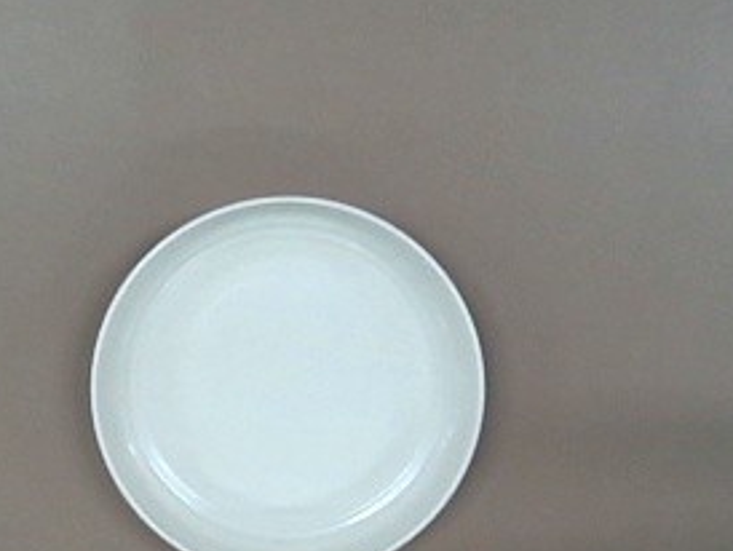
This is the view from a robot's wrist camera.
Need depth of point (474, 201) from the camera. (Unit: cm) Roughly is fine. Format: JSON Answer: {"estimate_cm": 54}
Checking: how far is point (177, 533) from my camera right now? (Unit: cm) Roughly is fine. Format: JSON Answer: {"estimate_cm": 53}
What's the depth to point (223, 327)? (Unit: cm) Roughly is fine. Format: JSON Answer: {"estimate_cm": 53}
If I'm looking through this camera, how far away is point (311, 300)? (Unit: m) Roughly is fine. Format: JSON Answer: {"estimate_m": 0.54}
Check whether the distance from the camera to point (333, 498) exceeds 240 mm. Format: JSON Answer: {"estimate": true}
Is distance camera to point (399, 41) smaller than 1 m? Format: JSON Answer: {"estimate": true}
